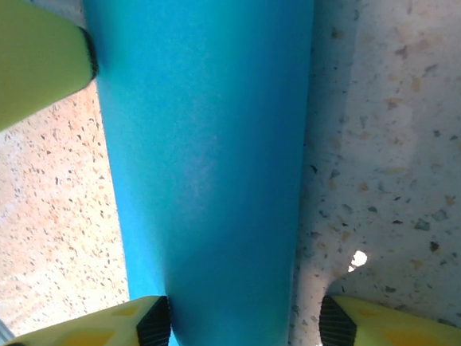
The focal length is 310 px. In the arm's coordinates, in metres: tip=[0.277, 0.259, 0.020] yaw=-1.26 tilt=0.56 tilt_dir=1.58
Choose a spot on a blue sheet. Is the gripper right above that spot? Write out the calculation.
Blue sheet: pixel (203, 79)
Going straight down, the gripper lands at: (245, 310)
Gap right in the picture ~ 0.000 m
Gap up in the picture ~ 0.064 m
Picture right, in the arm's axes = (cos(yaw), sin(yaw)) = (cos(-1.26), sin(-1.26)) = (0.306, -0.952)
Picture up, in the arm's axes = (-sin(yaw), cos(yaw)) = (0.952, 0.306)
Move = gap right * picture right + gap up * picture up = 0.000 * (0.306, -0.952) + 0.064 * (0.952, 0.306) = (0.061, 0.020) m
Target = tip + move = (0.277, 0.259) + (0.061, 0.020) = (0.338, 0.279) m
Length of the move = sqrt(0.061**2 + 0.020**2) = 0.064 m
Lined up (within 0.02 m)? 0.064 >= 0.02, so no
